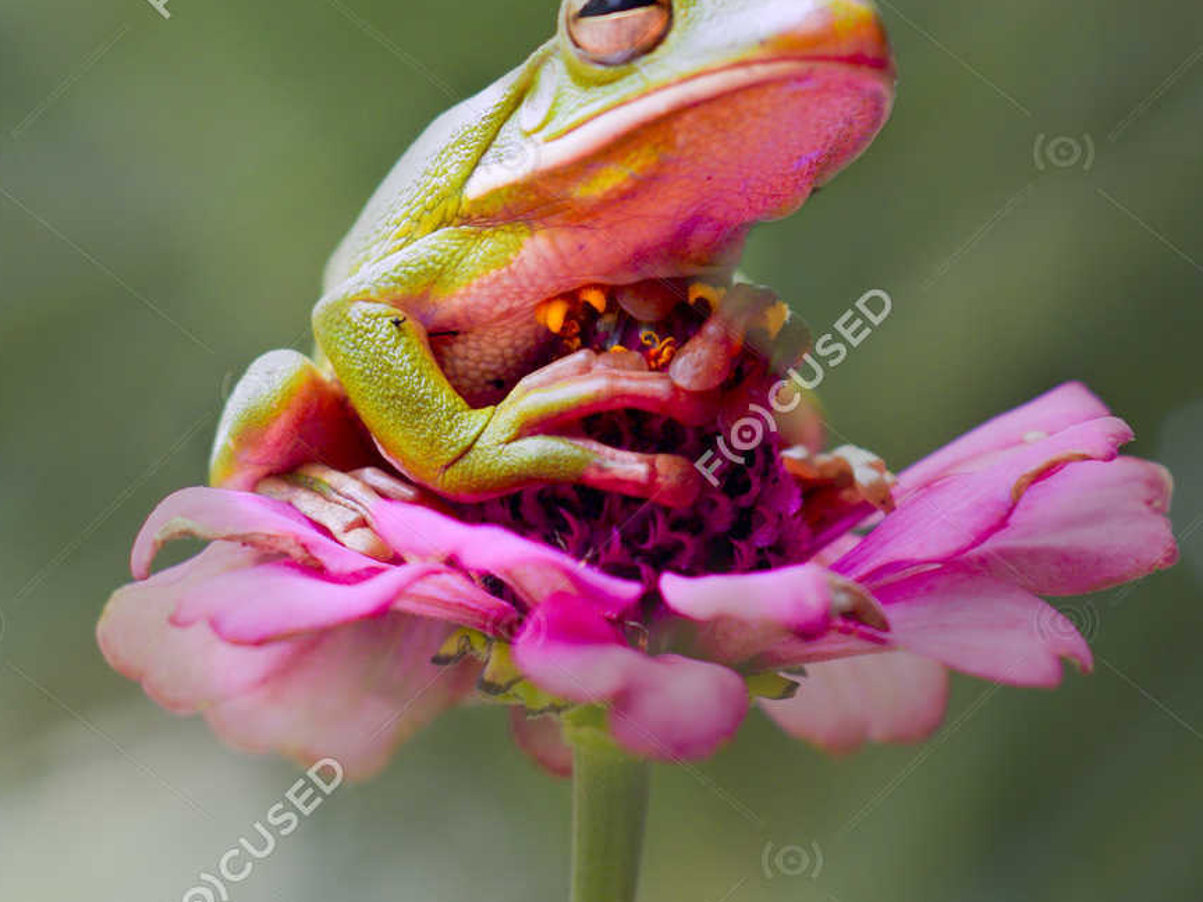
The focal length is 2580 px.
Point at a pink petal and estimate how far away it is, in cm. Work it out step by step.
Pixel: (281, 675)
Edge pixels: (99, 625), (440, 713)
Size in the image = sqrt((440 - 99)**2 + (713 - 625)**2) = 352 px
Actual size ~ 2.0 cm
Distance = focal length * actual size / size in the image = 2580 * 2.0 / 352 = 14.7 cm
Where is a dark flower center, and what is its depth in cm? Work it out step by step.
Pixel: (728, 472)
Edge pixels: (557, 351), (798, 557)
Size in the image = sqrt((798 - 557)**2 + (557 - 351)**2) = 317 px
Actual size ~ 1.9 cm
Distance = focal length * actual size / size in the image = 2580 * 1.9 / 317 = 15.5 cm
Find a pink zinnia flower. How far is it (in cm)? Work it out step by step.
Pixel: (641, 595)
Edge pixels: (99, 639), (1174, 550)
Size in the image = sqrt((1174 - 99)**2 + (639 - 550)**2) = 1079 px
Actual size ~ 6.1 cm
Distance = focal length * actual size / size in the image = 2580 * 6.1 / 1079 = 14.6 cm
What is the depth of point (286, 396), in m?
0.153
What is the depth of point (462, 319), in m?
0.153
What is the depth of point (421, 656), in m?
0.156
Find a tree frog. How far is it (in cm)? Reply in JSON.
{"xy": [568, 226], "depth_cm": 15.0}
